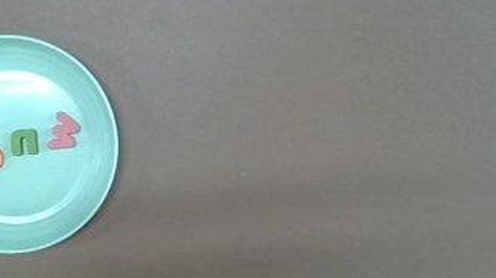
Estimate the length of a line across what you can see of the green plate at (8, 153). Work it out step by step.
Real span ≈ 19.9 cm
Edges: (8, 35), (8, 253)
Span in the image = 253 - 35 = 218 px
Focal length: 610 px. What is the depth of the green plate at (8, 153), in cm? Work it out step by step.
Depth = focal length × real span / span in the image = 610 × 19.9 / 218 = 55.7 cm
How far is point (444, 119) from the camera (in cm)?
57.6
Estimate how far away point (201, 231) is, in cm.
58.3
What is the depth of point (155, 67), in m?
0.57
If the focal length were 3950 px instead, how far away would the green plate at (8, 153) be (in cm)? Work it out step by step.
Depth = focal length × real span / span in the image = 3950 × 19.9 / 218 = 360.6 cm
